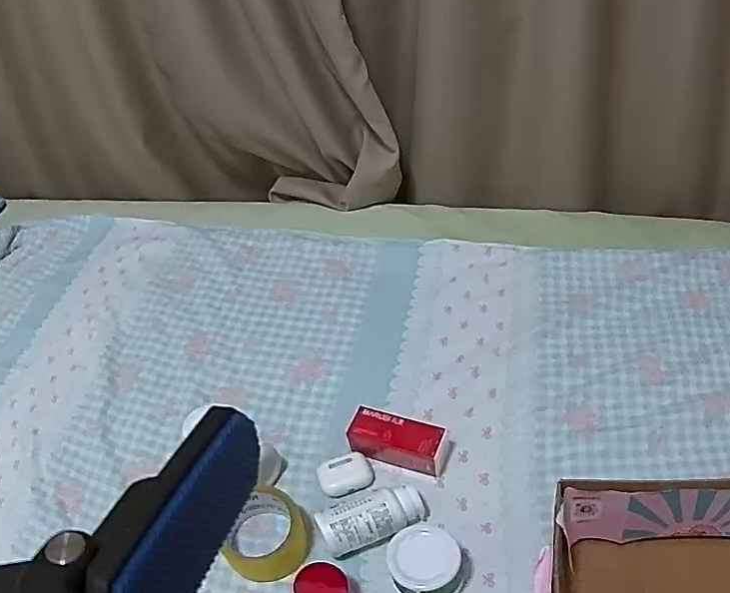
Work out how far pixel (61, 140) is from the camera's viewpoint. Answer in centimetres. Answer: Pixel (61, 140) sits about 120.6 cm away.
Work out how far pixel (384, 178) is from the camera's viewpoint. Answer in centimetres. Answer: Pixel (384, 178) sits about 101.1 cm away.
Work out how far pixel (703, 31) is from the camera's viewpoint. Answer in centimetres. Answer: Pixel (703, 31) sits about 77.4 cm away.
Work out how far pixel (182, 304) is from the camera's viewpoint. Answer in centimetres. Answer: Pixel (182, 304) sits about 89.2 cm away.
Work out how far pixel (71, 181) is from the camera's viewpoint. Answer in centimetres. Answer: Pixel (71, 181) sits about 124.7 cm away.
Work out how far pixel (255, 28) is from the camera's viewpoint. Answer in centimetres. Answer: Pixel (255, 28) sits about 88.7 cm away.
